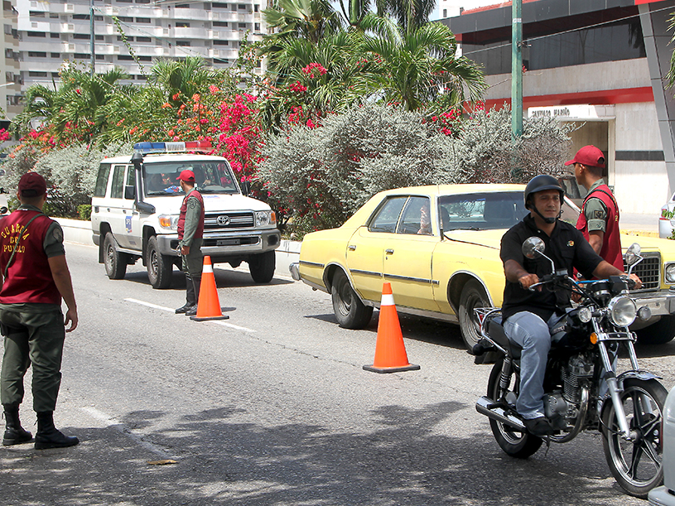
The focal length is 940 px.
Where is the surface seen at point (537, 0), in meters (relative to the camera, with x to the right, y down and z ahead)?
(6.54, -8.25, 30.50)

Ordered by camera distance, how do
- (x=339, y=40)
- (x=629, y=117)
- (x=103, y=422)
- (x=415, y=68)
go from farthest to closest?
1. (x=629, y=117)
2. (x=339, y=40)
3. (x=415, y=68)
4. (x=103, y=422)

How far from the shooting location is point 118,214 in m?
16.7

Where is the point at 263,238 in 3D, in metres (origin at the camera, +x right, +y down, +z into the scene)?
(-1.22, -0.25, 15.62)

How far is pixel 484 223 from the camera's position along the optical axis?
996 cm

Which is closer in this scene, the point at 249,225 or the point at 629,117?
the point at 249,225

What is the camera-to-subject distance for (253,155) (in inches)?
876

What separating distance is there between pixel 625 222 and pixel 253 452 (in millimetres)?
22343

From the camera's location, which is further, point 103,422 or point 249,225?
point 249,225

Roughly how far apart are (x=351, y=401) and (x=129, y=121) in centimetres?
2456

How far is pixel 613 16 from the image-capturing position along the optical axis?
97.1ft

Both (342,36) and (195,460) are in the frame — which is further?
(342,36)

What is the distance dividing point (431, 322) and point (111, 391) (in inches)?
185

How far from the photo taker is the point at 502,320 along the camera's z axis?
567 cm

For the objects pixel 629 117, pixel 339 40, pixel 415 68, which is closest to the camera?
pixel 415 68

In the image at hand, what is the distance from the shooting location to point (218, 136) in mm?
23980

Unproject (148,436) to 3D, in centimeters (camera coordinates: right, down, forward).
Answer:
(-132, 128, 658)

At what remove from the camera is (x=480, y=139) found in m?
16.9

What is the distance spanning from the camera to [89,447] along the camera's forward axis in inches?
251

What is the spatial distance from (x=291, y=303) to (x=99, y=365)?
472cm

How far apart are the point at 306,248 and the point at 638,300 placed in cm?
450

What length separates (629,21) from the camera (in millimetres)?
28964

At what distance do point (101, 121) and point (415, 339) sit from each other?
2711 cm
